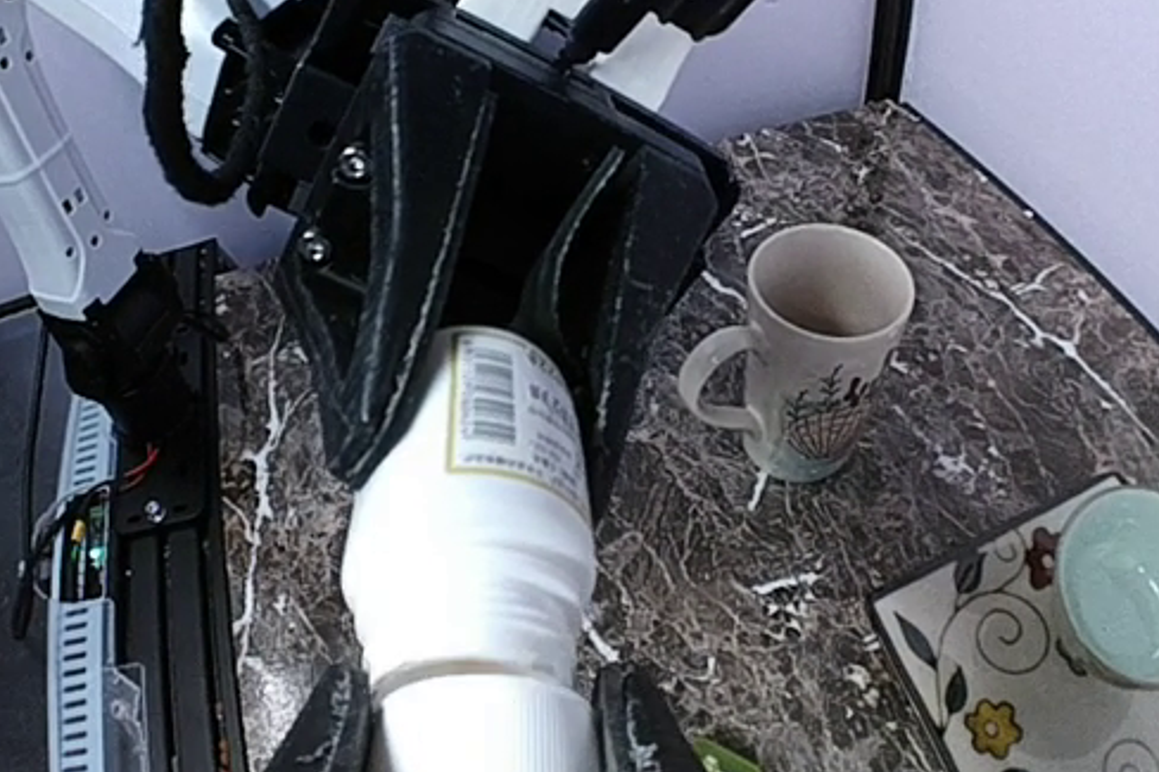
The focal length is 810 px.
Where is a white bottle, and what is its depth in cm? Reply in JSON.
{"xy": [469, 571], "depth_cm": 9.0}
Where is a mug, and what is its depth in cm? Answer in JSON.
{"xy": [827, 290], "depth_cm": 43.8}
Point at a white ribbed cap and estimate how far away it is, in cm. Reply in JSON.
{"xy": [485, 761], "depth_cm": 7.2}
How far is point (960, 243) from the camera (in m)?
0.602
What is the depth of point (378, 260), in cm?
12.2
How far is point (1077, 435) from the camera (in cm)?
44.8
